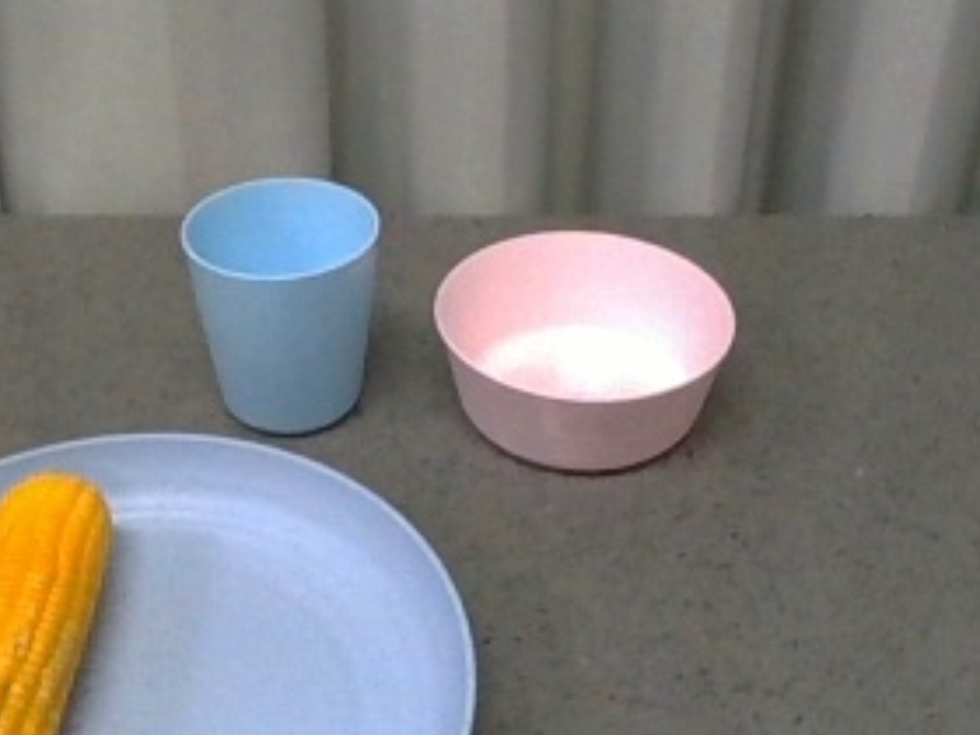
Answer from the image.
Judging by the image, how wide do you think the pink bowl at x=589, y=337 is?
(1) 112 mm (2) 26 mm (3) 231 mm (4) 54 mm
1
